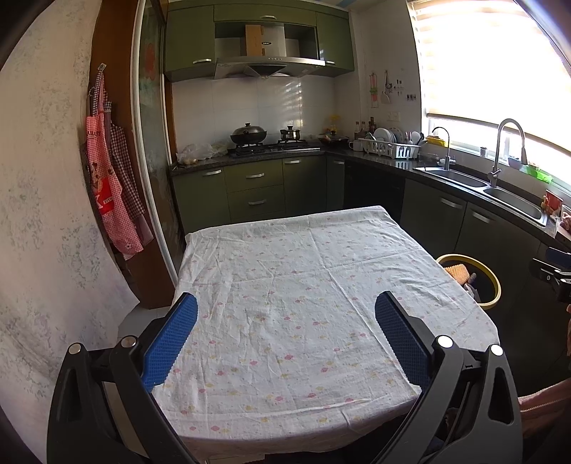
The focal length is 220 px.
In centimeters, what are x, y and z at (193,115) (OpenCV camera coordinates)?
(-83.9, -112.0, 171.4)

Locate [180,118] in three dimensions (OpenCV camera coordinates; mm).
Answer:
(-966, -1096, 1679)

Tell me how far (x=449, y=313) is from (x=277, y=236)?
457 mm

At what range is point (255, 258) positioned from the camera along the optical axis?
1.667 ft

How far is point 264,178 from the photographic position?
1690 mm

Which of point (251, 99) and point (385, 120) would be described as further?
point (251, 99)

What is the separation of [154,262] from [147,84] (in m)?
1.082

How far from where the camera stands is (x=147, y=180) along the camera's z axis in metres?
0.895

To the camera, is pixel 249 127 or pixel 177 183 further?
pixel 249 127

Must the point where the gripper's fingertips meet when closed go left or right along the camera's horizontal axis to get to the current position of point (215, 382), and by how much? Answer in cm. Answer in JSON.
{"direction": "left", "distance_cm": 9.1}

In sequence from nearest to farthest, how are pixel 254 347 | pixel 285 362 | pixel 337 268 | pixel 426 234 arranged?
pixel 285 362, pixel 254 347, pixel 337 268, pixel 426 234

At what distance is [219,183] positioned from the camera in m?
1.592

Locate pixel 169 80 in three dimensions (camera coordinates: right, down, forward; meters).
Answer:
(-1.025, -1.395, 1.409)

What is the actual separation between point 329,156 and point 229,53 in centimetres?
139.9

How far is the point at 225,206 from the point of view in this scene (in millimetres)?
1676

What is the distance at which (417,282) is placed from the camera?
385mm

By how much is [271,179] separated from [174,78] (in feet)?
4.320

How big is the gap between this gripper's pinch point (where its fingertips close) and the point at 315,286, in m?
0.291

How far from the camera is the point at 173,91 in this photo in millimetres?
1542

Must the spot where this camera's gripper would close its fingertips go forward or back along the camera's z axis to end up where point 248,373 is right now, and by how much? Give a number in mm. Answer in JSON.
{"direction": "forward", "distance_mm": 124}

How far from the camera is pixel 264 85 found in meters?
1.801

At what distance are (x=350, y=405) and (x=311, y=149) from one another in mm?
1852

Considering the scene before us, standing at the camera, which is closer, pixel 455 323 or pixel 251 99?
pixel 455 323

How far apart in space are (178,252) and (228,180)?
2.145ft

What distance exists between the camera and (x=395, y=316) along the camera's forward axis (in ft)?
0.287

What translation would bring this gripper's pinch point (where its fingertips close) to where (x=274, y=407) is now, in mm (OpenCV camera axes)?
(-10, 176, 77)

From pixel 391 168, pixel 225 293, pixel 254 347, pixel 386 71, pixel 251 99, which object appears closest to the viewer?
pixel 254 347
